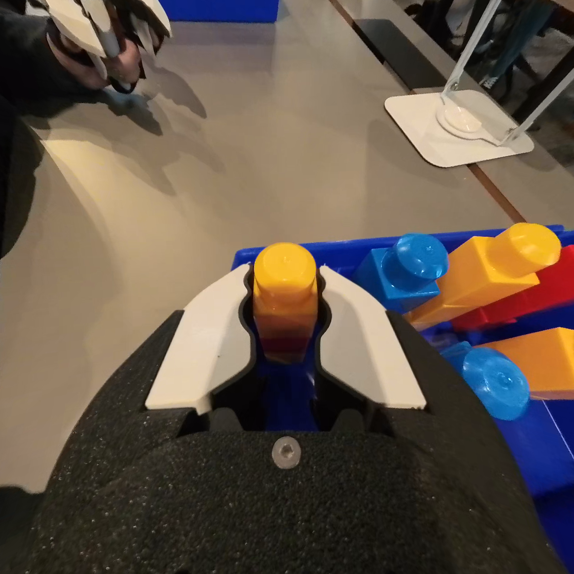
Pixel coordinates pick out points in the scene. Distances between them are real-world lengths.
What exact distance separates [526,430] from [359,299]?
24.8 cm

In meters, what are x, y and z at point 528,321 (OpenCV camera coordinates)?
(0.228, 0.033, 0.228)

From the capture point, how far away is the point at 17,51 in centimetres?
27.4

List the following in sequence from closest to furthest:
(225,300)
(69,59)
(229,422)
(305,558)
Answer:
(305,558)
(229,422)
(225,300)
(69,59)

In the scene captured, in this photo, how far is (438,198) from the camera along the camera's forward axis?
1.076ft

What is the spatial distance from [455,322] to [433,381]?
22.0 cm

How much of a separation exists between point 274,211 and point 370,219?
119 mm

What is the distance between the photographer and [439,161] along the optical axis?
0.355 m

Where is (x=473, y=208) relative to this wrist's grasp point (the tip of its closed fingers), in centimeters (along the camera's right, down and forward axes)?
(25.5, -9.7, 18.5)

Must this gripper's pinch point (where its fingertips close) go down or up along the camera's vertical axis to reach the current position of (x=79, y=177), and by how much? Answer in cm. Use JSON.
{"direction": "up", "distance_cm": 11.4}

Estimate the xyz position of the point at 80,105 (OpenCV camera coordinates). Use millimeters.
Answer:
(-274, -241, 320)

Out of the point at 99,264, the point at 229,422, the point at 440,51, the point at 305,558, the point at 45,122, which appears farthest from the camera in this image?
the point at 440,51

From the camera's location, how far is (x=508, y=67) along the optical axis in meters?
1.678

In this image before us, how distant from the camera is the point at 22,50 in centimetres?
27.3

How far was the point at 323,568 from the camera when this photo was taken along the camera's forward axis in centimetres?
3.6

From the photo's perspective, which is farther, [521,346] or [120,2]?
[120,2]

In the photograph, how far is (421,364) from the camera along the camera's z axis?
71mm

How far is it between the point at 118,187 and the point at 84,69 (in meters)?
0.152

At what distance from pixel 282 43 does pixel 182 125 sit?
0.970 ft

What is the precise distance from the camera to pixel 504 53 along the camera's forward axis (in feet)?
5.035

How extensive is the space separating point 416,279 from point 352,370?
7.1 cm

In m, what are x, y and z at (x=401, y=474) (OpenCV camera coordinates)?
(0.022, 0.035, 0.045)

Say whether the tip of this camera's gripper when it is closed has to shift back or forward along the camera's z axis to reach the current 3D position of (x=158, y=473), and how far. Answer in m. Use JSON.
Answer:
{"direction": "back", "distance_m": 0.098}

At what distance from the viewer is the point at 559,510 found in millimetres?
172

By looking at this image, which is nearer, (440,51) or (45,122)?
(45,122)

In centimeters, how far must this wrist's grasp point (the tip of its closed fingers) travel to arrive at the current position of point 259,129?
29.7

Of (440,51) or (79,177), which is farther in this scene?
(440,51)
